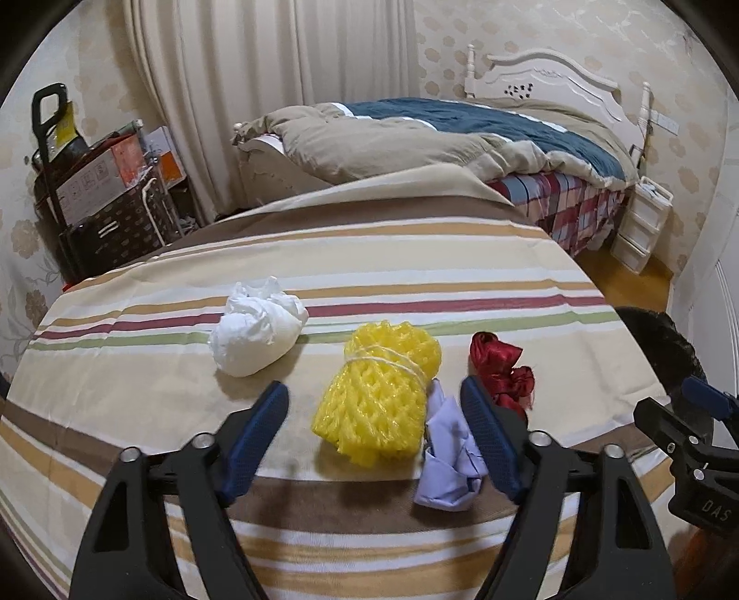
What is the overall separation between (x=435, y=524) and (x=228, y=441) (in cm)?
10.2

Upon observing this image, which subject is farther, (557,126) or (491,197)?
(557,126)

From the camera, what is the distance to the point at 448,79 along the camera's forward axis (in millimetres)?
1831

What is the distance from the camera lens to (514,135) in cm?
46.5

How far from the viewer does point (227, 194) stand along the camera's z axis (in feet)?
5.189

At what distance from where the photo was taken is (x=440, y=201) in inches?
11.49

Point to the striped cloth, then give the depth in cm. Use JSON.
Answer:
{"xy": [416, 258], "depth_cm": 24.5}

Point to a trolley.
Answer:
(97, 194)

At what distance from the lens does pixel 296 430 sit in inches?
5.62

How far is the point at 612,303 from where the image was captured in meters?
1.039

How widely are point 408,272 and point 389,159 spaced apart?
0.251 metres

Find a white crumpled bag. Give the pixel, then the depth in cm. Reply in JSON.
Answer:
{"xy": [254, 330], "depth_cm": 14.4}

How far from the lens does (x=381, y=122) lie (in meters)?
0.519

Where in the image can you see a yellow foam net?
(379, 393)

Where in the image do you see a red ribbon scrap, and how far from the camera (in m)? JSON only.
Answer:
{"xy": [501, 374], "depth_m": 0.142}

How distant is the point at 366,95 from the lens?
1697 millimetres

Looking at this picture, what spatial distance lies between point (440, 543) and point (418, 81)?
8.974 ft

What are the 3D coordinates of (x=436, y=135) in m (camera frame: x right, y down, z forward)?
(0.110, -0.292, 0.400)

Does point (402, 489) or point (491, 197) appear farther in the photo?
point (491, 197)

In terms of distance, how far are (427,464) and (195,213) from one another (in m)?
1.881

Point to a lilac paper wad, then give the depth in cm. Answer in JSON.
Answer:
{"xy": [451, 455], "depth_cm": 11.2}

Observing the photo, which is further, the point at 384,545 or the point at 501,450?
the point at 384,545

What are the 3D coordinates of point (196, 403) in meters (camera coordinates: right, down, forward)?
(-0.114, 0.061, 0.152)
